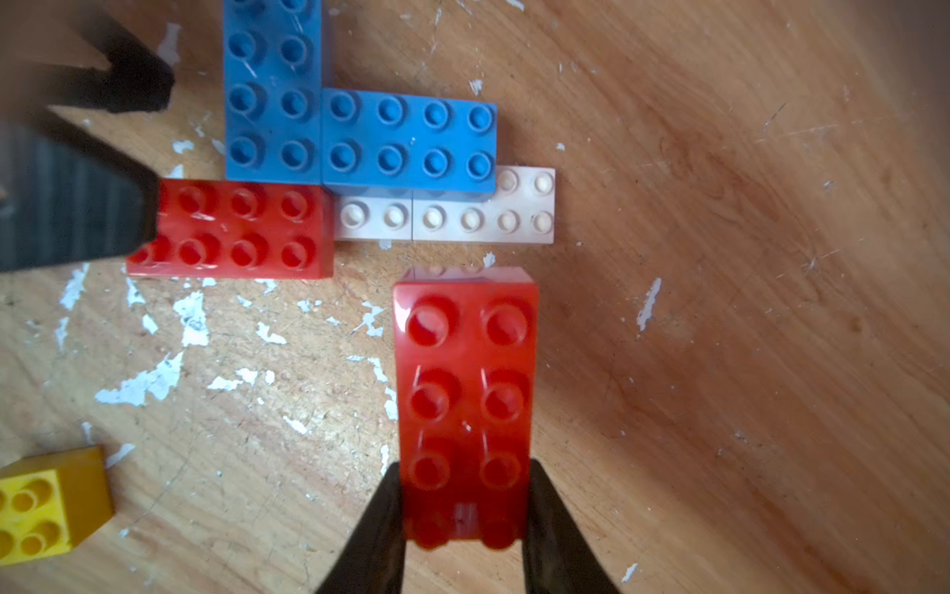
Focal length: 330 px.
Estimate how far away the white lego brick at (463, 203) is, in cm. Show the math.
Physical span ≈ 6.8 cm
Edges: (412, 202), (554, 205)
Apparent span = √((554 - 412)² + (205 - 202)²) = 142 px
Depth = focal length · physical span / apparent span = 330 · 6.8 / 142 = 15.8 cm
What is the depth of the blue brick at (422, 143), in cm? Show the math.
Physical span ≈ 6.6 cm
Edges: (322, 141), (496, 145)
Apparent span = √((496 - 322)² + (145 - 141)²) = 174 px
Depth = focal length · physical span / apparent span = 330 · 6.6 / 174 = 12.5 cm
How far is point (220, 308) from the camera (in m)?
0.15
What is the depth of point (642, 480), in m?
0.19
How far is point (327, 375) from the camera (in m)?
0.16
